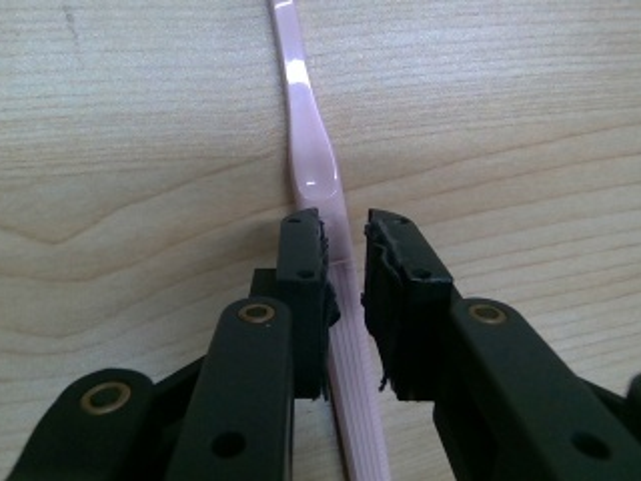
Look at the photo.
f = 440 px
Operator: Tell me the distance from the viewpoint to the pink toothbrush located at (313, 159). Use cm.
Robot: Roughly 11.3cm from the viewpoint.
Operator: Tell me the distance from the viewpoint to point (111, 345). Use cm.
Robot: Roughly 11.1cm from the viewpoint.
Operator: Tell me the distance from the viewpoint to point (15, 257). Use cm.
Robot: Roughly 10.2cm from the viewpoint.
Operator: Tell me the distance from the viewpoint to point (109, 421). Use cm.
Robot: Roughly 5.3cm from the viewpoint.
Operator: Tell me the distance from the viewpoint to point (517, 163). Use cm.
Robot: Roughly 12.8cm from the viewpoint.
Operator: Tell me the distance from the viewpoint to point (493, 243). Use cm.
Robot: Roughly 13.1cm from the viewpoint.
